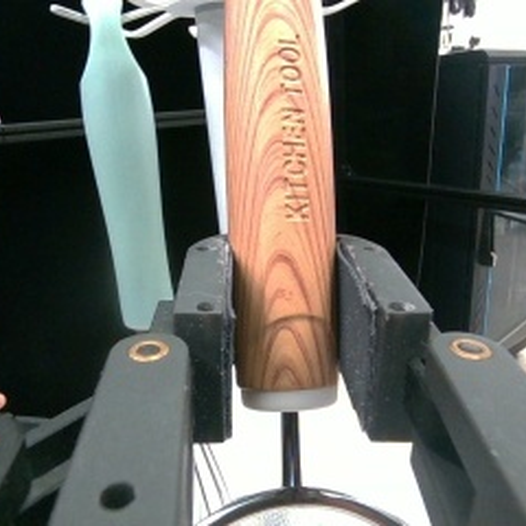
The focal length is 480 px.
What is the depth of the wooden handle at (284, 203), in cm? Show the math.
Actual span ≈ 2.4 cm
Edges: (228, 205), (333, 203)
Span in pixels = sqrt((333 - 228)^2 + (205 - 203)^2) = 105 px
Depth = focal length * actual span / span in pixels = 480 * 2.4 / 105 = 11.0 cm
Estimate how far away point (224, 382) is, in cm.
8.1
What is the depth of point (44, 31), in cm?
106.5
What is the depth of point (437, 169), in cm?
145.5
